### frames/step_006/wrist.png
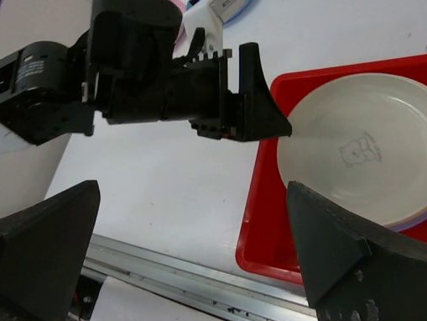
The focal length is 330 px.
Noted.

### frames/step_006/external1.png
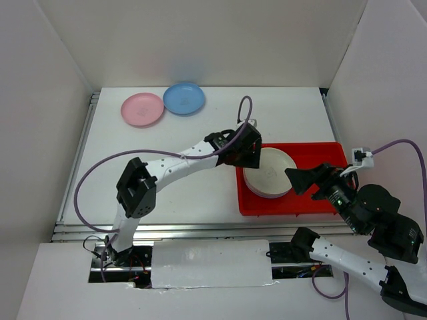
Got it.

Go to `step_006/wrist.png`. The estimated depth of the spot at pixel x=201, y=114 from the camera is 0.33 m.
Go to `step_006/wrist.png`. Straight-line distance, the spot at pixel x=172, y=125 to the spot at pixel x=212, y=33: 0.39 m.
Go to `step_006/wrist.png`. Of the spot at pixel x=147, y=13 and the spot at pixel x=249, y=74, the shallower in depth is the spot at pixel x=147, y=13.
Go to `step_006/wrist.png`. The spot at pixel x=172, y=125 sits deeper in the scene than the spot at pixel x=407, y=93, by 0.31 m.
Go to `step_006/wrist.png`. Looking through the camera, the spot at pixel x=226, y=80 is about 0.32 m away.
